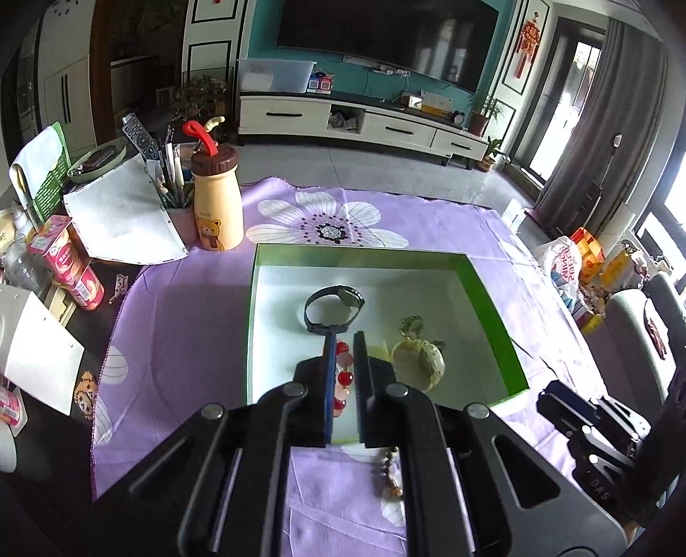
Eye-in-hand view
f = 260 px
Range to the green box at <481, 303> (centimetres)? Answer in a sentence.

The distance between the lens and the green box at <481, 303> is 30.4 centimetres.

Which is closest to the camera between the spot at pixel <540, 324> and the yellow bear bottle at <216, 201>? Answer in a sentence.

The nearer to the camera, of the spot at pixel <540, 324> and the yellow bear bottle at <216, 201>, is the yellow bear bottle at <216, 201>.

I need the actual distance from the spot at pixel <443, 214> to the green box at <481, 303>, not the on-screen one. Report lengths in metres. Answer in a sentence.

In the real scene, the spot at pixel <443, 214> and the green box at <481, 303> are separated by 0.304 metres, point to point.

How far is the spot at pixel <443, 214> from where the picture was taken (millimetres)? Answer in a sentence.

In this image, the depth of the spot at pixel <443, 214> is roughly 552 millimetres.

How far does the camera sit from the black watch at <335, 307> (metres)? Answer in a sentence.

The black watch at <335, 307> has a depth from the camera of 0.327 metres.

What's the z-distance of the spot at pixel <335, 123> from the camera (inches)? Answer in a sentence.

The range from the camera to the spot at pixel <335, 123> is 65.5 inches.

